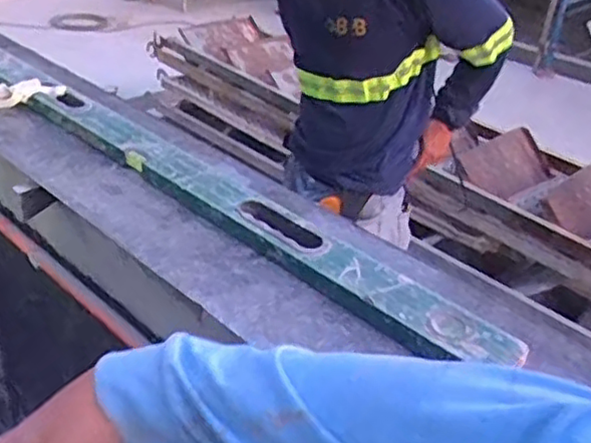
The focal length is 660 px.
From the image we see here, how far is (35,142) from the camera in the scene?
0.908m

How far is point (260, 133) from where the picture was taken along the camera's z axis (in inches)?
113.87

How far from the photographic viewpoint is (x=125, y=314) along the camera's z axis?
2.747 ft

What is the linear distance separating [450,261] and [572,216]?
41.3 centimetres

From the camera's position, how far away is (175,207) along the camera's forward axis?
76.9 centimetres

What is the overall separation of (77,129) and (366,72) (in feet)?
2.462

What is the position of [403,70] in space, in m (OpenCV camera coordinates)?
(0.238, -0.332, 1.452)

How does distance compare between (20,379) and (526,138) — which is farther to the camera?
(526,138)

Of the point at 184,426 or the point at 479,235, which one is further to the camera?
the point at 479,235

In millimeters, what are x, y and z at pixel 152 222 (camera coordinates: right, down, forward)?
(-164, 1, 756)

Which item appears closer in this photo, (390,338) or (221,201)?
(390,338)

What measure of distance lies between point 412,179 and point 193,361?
6.248 ft

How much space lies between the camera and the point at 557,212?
6.837ft

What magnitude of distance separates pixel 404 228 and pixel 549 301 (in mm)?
879

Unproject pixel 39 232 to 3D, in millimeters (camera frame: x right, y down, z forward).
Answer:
(-372, 15, 959)

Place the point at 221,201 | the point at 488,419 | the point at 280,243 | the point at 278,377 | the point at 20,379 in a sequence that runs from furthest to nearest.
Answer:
the point at 20,379, the point at 221,201, the point at 280,243, the point at 278,377, the point at 488,419

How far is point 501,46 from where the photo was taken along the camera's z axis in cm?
140.5

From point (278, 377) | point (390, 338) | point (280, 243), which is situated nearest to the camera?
point (278, 377)

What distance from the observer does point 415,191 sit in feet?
7.354

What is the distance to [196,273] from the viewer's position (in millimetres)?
664

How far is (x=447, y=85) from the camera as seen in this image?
1524 millimetres

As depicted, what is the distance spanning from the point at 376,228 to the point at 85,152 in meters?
0.812

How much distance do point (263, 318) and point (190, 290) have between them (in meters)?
0.082
